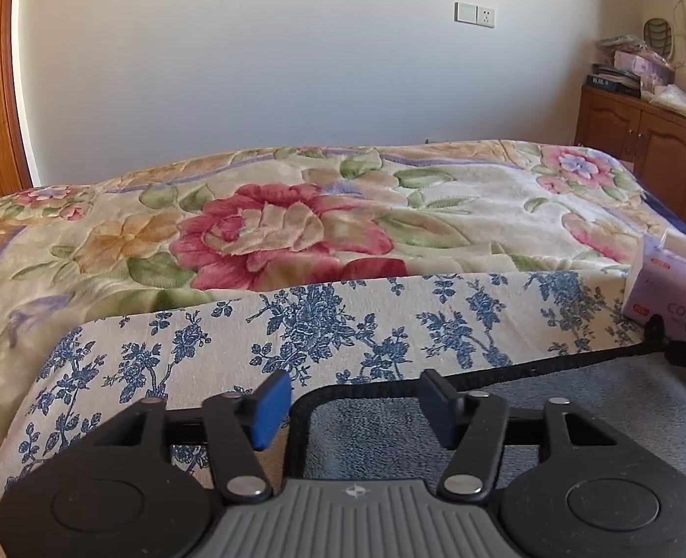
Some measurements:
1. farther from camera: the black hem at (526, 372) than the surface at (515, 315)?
No
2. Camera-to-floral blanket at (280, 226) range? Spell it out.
Forty-five centimetres
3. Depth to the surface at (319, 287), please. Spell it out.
Thirty centimetres
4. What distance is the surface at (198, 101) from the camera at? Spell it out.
One hundred twenty-one centimetres
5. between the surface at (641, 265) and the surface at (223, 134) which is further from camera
The surface at (223, 134)
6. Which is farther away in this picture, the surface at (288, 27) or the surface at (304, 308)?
The surface at (288, 27)
